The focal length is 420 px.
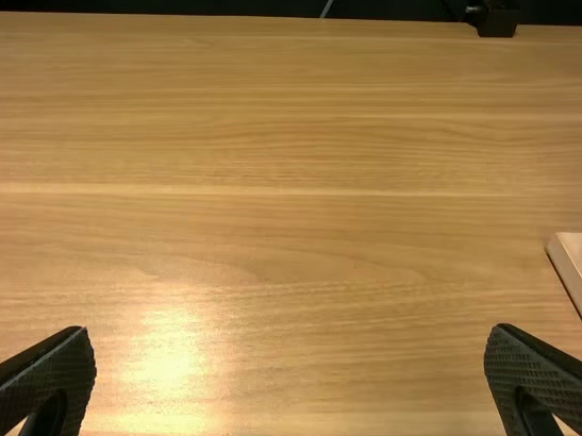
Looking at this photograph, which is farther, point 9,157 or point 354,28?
point 354,28

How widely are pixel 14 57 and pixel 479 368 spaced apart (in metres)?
0.535

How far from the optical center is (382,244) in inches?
10.94

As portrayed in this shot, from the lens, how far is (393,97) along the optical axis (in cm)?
41.6

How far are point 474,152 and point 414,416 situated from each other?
0.236 meters

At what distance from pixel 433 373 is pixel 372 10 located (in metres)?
0.565

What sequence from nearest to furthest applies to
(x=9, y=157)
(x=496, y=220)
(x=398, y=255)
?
(x=398, y=255), (x=496, y=220), (x=9, y=157)

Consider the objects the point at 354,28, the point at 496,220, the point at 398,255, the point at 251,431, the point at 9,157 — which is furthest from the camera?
the point at 354,28

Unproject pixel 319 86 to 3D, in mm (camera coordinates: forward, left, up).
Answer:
(425, -29, 135)

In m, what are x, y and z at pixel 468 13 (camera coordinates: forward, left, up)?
(0.547, -0.237, 0.273)

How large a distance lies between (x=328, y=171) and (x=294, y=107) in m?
0.099

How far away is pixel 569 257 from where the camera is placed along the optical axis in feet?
0.822

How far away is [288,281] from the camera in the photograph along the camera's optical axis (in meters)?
0.254

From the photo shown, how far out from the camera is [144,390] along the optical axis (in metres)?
0.205

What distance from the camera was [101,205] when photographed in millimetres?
294

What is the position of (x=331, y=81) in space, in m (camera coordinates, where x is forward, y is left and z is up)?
(0.434, -0.042, 0.144)

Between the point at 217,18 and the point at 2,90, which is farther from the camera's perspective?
the point at 217,18

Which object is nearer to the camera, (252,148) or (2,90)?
(252,148)

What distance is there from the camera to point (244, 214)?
0.293 meters

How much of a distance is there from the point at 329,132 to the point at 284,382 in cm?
22.6

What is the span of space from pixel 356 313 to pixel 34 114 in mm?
338

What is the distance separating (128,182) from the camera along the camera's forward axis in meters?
0.312

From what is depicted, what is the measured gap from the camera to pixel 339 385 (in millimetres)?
210
